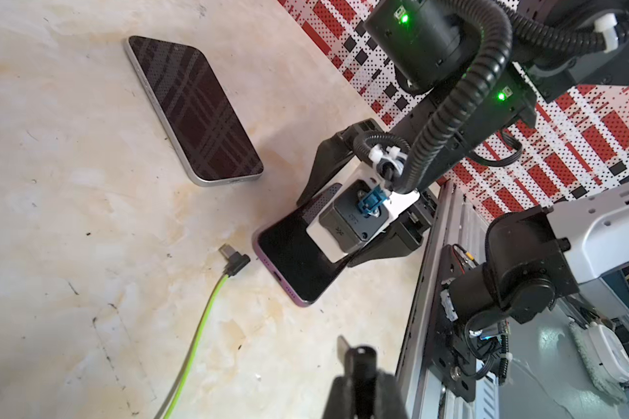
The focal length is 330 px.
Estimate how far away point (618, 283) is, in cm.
83.1
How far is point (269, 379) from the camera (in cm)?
22.7
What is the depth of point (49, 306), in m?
0.171
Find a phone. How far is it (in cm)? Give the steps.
Pixel: (197, 116)
Endpoints: (157, 39), (232, 182)
Span in the image = √((232 − 157)² + (182 − 39)²) = 161 px
Real span ≈ 14.9 cm
Distance = focal length × real span / span in the image = 330 × 14.9 / 161 = 30.5 cm
